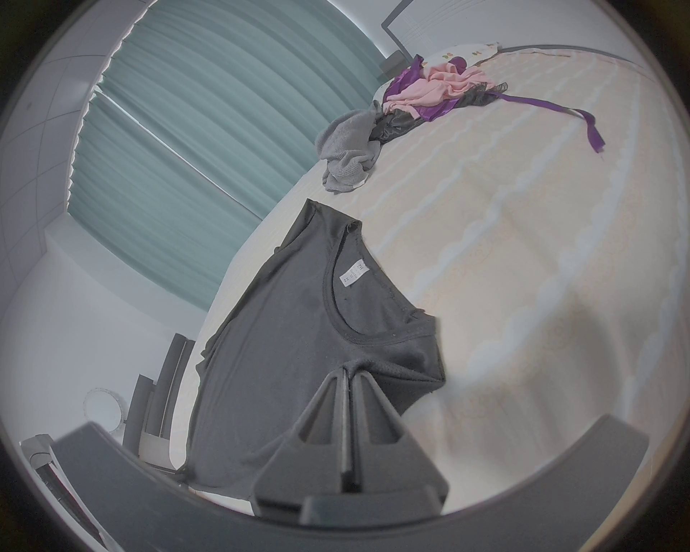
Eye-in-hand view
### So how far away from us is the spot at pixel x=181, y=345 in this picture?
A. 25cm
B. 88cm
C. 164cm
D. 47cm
C

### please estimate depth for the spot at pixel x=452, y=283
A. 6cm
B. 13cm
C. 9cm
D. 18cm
B

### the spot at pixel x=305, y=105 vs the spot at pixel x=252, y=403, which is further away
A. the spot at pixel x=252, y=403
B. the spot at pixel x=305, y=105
B

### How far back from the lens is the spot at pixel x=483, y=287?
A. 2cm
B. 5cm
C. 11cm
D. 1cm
C

